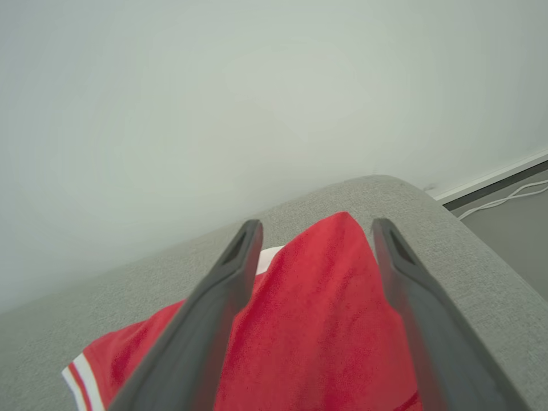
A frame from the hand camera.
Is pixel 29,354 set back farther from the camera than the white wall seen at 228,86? nope
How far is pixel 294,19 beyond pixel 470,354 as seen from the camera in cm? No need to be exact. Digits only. 29
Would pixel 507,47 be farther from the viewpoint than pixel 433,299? yep
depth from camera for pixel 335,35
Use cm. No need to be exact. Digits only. 35
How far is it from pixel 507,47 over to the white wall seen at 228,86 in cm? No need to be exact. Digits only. 43
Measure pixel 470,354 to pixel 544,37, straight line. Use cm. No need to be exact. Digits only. 59
